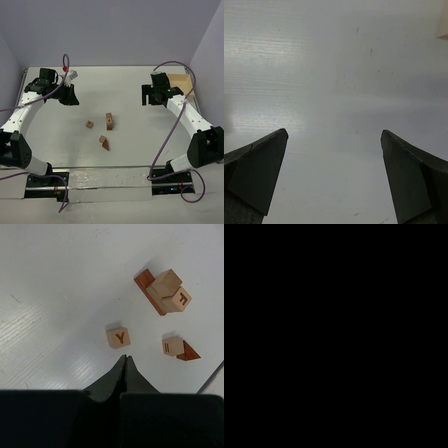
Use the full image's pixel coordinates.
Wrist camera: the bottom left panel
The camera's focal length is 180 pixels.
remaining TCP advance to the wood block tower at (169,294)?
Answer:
roughly 6.2in
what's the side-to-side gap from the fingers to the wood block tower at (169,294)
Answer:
2.4in to the right
